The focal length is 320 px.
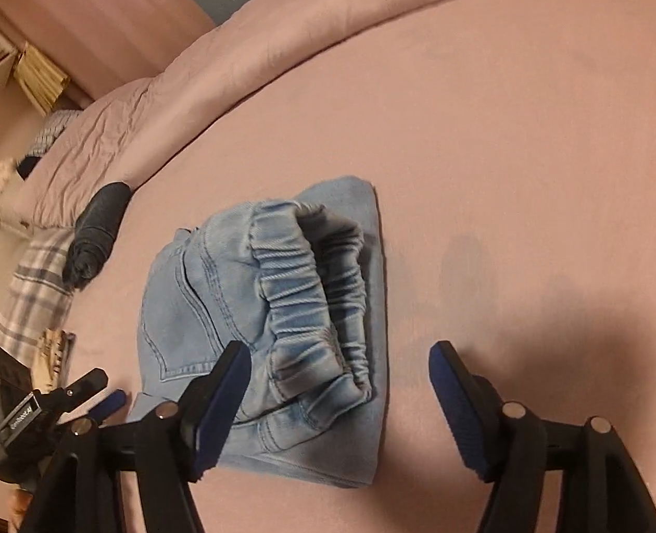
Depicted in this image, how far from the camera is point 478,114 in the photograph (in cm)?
19.2

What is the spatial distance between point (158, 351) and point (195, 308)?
0.062 m

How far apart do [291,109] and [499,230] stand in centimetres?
30.2

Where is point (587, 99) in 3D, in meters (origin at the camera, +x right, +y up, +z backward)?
(0.175, 0.114, -0.141)

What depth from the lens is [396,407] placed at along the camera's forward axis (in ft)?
0.446

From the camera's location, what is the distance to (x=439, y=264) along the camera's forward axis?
0.160 m

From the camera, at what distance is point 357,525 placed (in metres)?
0.114

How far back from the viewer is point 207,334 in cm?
17.3

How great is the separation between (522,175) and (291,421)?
17.9cm

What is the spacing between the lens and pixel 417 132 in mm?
219

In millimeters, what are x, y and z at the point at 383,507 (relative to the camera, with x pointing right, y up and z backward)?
(24, -109, -113)

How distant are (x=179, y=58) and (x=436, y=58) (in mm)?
1086

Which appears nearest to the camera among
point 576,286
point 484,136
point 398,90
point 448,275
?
point 576,286

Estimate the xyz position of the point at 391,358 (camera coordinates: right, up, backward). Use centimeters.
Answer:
(3.0, -4.5, -14.9)

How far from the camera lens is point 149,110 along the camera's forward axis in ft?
2.774

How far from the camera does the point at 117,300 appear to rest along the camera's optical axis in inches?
16.03

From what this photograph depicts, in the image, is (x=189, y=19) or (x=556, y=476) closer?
(x=556, y=476)

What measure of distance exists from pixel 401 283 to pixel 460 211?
5.4 centimetres

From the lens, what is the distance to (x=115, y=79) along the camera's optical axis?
1.080 metres

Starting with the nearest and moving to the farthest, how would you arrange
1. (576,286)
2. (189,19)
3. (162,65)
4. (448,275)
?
(576,286), (448,275), (189,19), (162,65)

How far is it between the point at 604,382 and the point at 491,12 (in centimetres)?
38.3

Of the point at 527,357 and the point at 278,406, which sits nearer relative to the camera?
the point at 527,357

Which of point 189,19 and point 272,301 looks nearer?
point 272,301
